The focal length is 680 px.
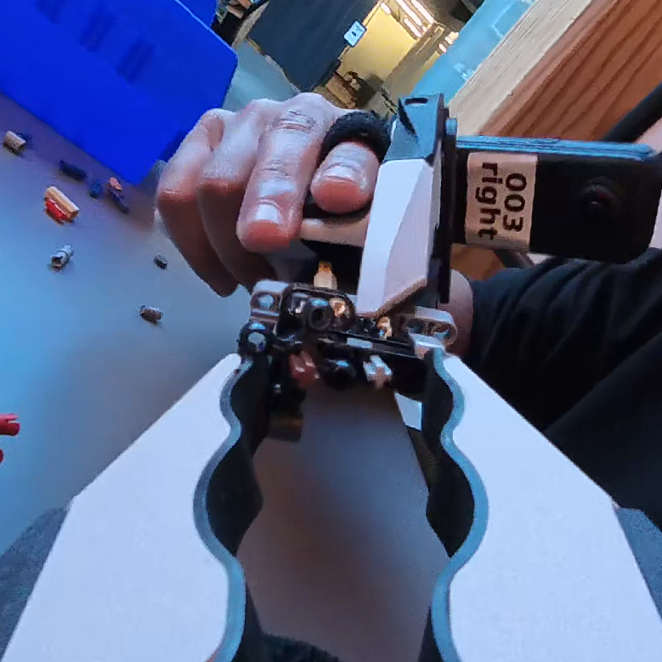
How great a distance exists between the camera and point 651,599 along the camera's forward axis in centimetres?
7.6

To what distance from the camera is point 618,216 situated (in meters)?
0.282

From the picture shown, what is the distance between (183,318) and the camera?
358 mm

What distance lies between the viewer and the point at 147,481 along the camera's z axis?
98mm

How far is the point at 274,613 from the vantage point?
22.7 cm

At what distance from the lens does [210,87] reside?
1.390 ft

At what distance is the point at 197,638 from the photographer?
2.80 inches

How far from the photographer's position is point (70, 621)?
0.243 ft
